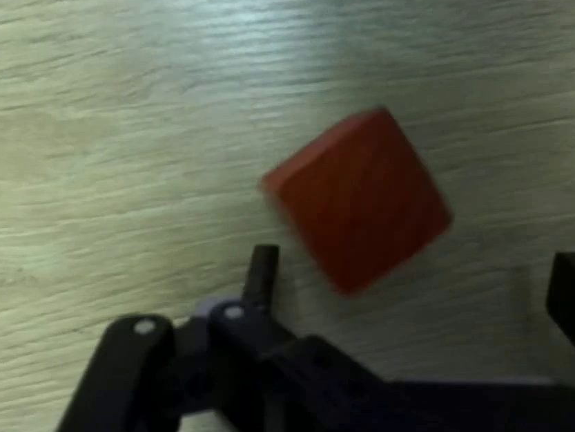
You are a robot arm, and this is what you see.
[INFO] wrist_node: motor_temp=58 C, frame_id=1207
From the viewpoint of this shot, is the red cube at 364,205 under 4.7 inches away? no
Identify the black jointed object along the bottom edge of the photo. It is part of a robot gripper.
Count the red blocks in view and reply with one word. One
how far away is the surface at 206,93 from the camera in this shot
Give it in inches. 6.8 inches
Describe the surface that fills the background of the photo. It is a light-coloured surface with a wood-grain pattern.
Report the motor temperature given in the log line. The motor temperature is 58 C.
